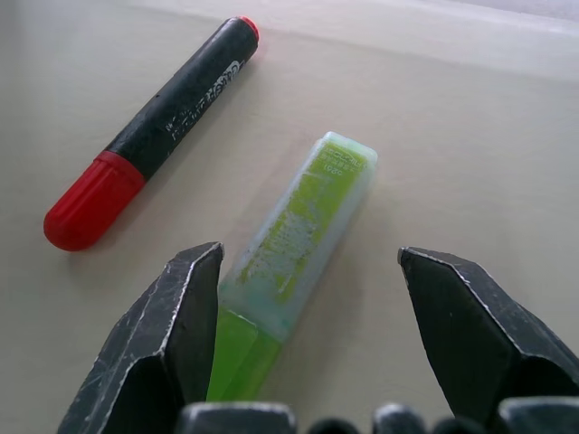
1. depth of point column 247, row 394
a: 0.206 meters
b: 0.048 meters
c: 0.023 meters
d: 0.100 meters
d
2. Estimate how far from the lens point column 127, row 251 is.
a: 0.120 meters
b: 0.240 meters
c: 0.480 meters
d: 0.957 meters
a
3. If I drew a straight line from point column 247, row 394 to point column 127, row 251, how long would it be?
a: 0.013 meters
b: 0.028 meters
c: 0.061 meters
c
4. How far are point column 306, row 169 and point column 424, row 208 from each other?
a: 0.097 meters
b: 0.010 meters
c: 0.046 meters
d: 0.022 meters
c
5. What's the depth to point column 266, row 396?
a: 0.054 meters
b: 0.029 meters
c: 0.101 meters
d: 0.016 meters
c
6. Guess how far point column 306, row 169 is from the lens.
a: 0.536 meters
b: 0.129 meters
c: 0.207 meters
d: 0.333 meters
b
